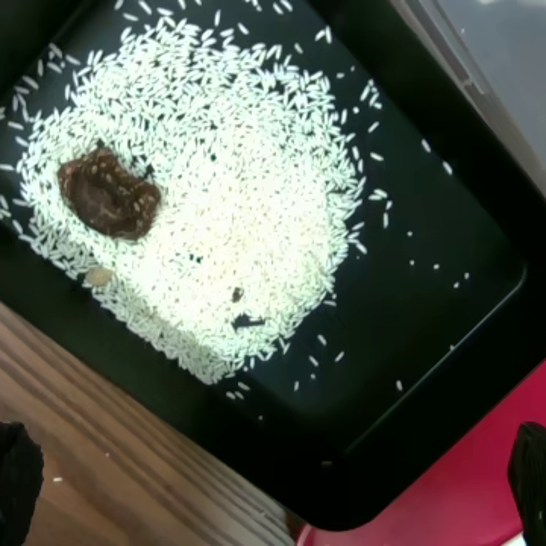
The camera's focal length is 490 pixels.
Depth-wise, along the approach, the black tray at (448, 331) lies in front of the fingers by 158 millimeters.
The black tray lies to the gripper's right.
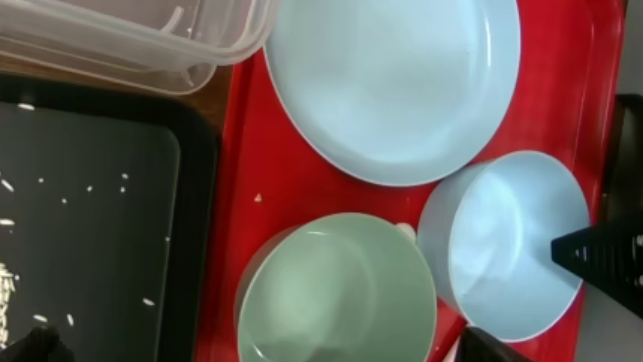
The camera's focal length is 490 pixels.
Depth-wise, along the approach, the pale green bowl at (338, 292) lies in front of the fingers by 173 millimeters.
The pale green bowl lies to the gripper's right.
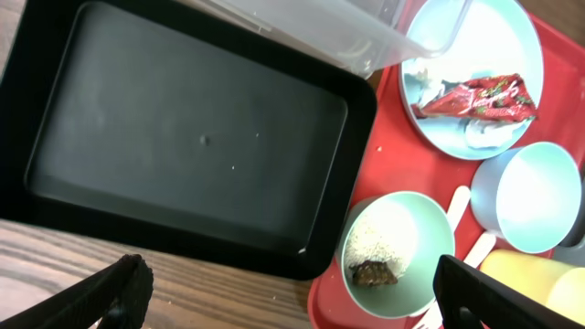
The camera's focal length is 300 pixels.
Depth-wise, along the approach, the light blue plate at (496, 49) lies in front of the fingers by 290 millimeters.
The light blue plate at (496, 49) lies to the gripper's right.
